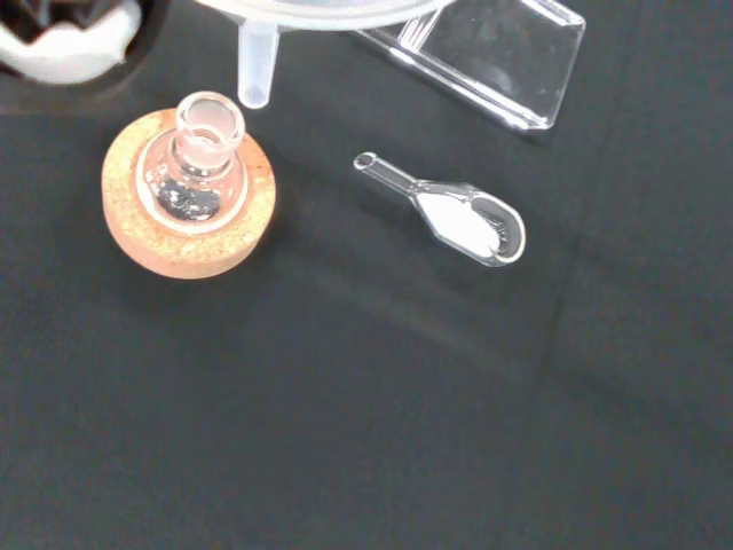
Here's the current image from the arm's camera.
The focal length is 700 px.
What's the distance from my viewpoint to the small scoop at (454, 218)? (in cm) No need to be exact. Write numbers in words.
forty centimetres
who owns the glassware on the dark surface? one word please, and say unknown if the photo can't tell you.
unknown
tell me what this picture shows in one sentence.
a dark surface with a small glass flask on a cork ring, a clear glass scoop holding something white, and some clear plastic pieces along the top edge.
What's the distance from my viewpoint to the point at (349, 518)? (in cm) No need to be exact. Write numbers in words.
thirty-four centimetres
How far into the scene is the point at (87, 526), counting from the camera? (in cm) No need to be exact. Write numbers in words.
thirty centimetres
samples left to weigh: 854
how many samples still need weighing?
there are 854 samples left to weigh.
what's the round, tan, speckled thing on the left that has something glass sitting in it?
a cork ring stand
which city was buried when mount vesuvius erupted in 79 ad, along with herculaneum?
pompeii was buried in that eruption.
